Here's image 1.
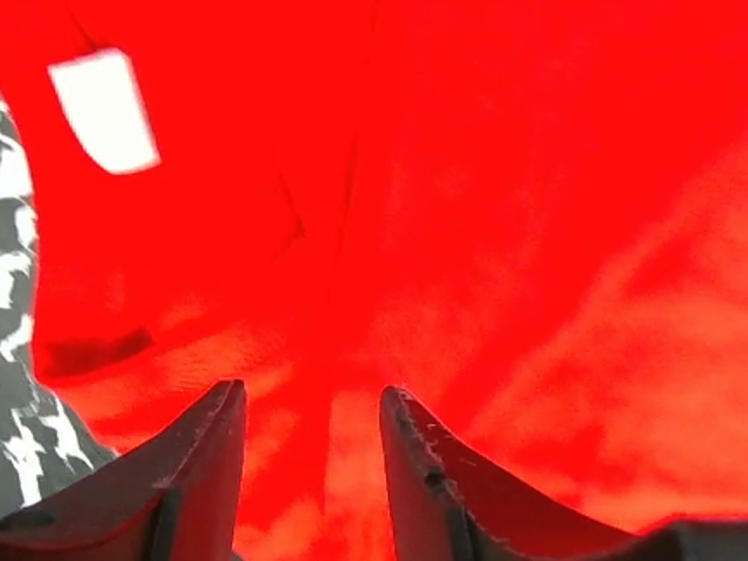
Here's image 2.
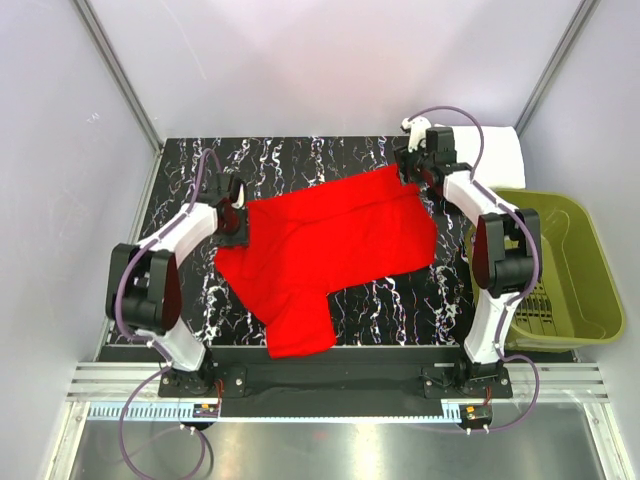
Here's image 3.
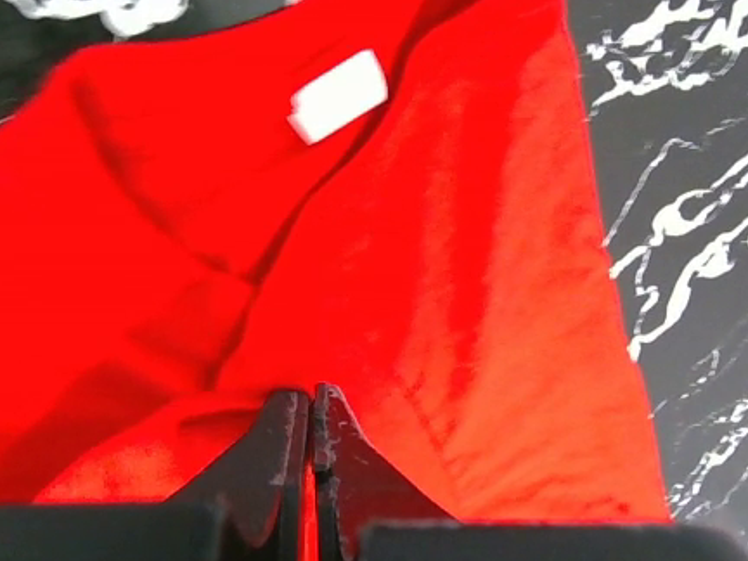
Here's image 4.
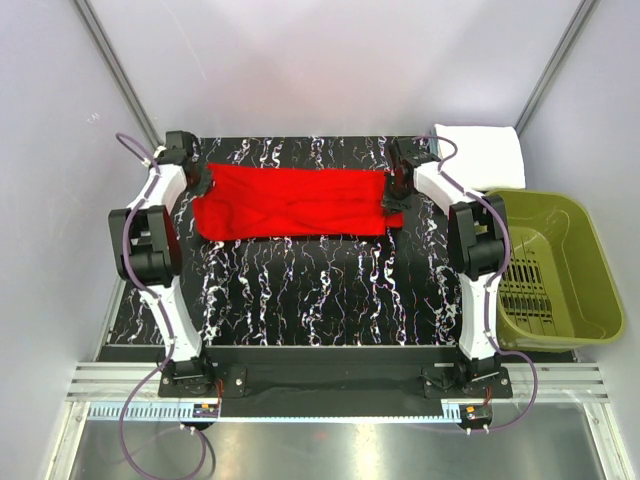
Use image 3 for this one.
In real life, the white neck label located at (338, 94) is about 3 centimetres long.
